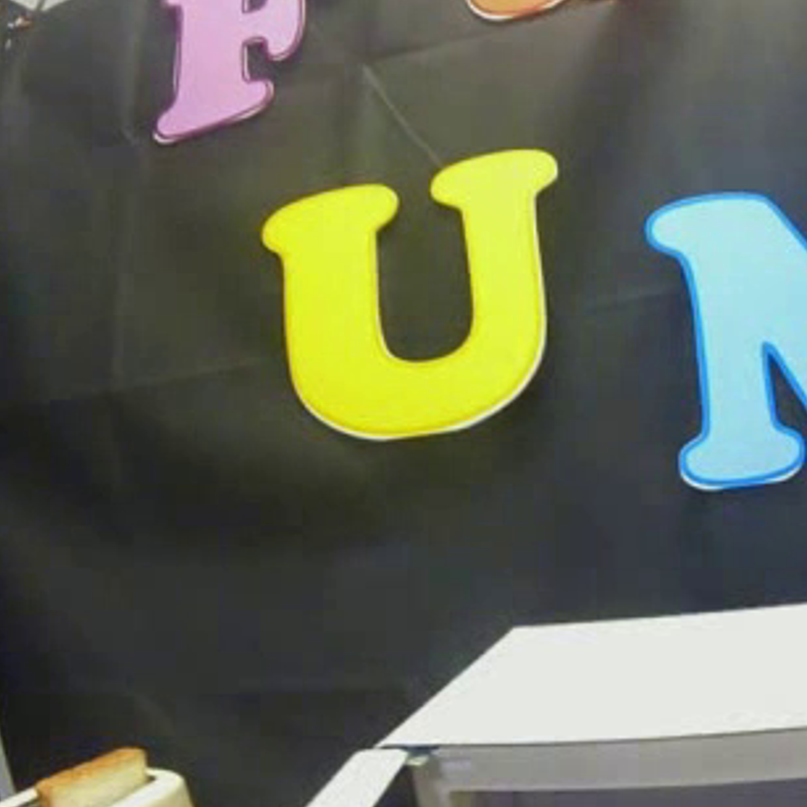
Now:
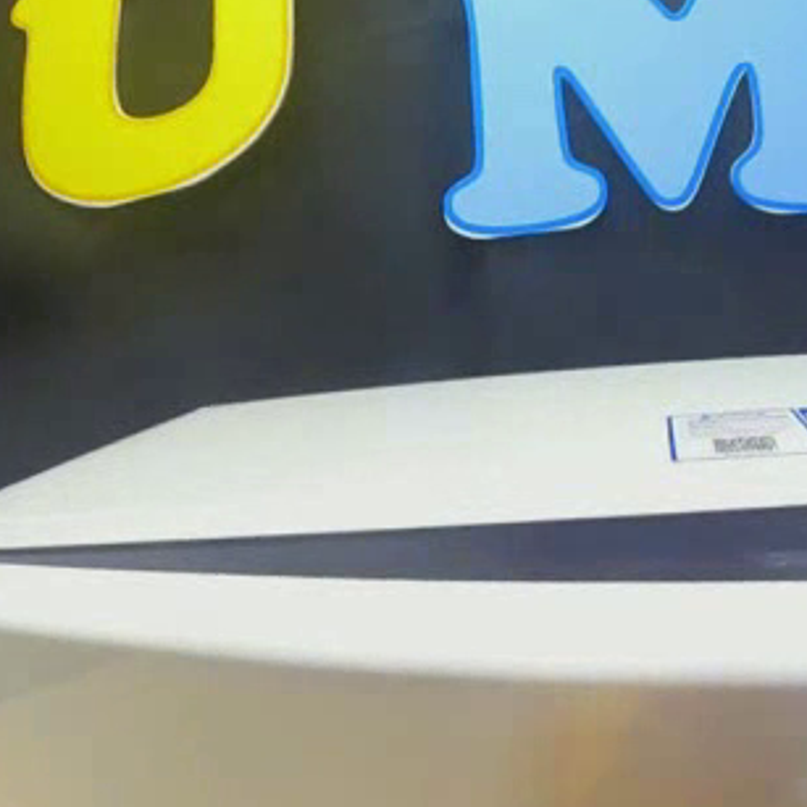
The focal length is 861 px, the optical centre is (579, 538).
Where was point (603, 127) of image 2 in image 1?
[800, 395]
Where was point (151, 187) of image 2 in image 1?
[424, 427]
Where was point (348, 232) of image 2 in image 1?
[592, 473]
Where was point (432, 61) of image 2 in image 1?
[660, 329]
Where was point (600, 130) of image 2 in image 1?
[798, 397]
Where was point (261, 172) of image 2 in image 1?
[517, 417]
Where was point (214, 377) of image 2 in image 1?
[484, 588]
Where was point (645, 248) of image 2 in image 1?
out of view
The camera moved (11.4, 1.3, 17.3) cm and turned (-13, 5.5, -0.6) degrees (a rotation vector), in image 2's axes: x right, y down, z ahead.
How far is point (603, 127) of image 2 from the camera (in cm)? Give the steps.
In image 1: (800, 395)
Lens distortion: too large to triangulate
Depth by eye: about 54.1 cm
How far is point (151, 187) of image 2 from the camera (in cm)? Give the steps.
In image 1: (424, 427)
Lens distortion: too large to triangulate
Depth by eye: about 56.6 cm
